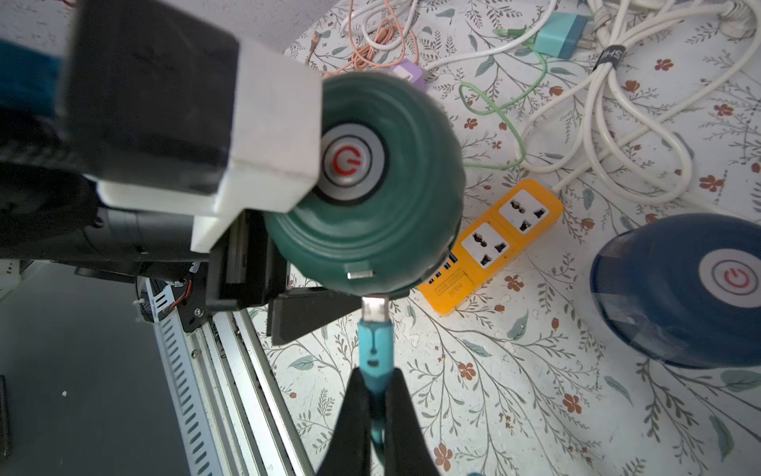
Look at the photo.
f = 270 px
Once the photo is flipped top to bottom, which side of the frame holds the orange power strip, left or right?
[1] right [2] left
[1]
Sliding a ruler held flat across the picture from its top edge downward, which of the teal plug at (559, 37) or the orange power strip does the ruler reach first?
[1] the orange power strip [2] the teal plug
[2]
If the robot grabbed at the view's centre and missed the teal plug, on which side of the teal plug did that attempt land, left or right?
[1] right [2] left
[2]
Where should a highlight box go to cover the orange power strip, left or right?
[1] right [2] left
[1]
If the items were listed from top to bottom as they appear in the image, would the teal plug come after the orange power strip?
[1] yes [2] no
[2]
